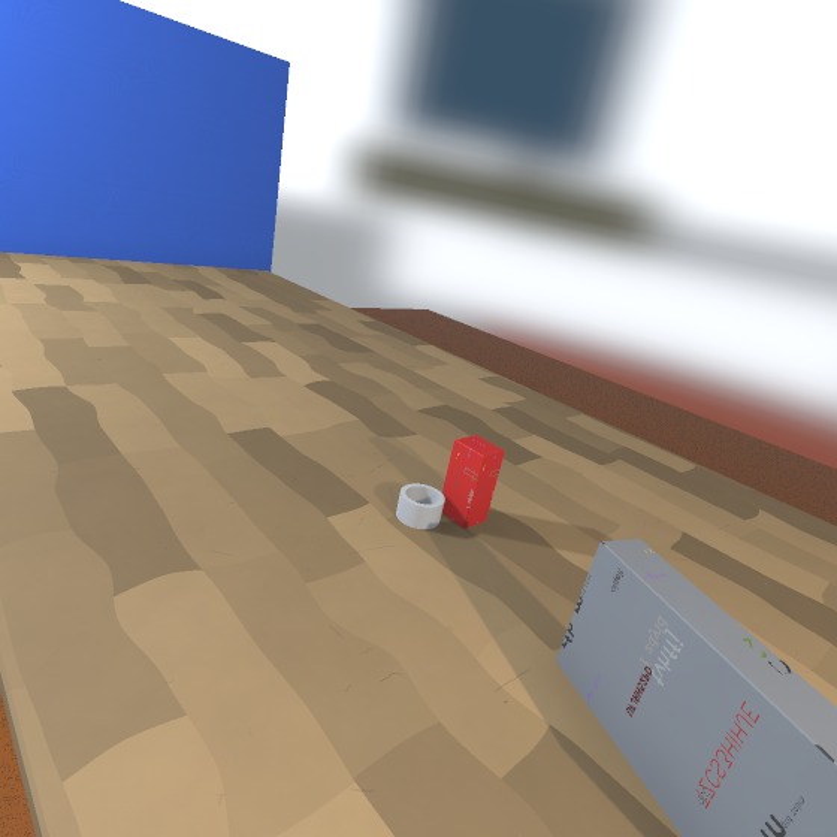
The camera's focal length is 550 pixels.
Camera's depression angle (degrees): 21 degrees
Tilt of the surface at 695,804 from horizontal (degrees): 90 degrees
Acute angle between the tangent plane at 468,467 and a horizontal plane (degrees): 90 degrees
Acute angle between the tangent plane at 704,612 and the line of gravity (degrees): 90 degrees
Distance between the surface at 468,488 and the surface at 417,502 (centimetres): 4.7cm
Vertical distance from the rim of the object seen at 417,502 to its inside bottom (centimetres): 1.7cm
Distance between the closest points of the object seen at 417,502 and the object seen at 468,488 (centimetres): 0.5cm
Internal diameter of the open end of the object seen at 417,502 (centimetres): 3.1cm
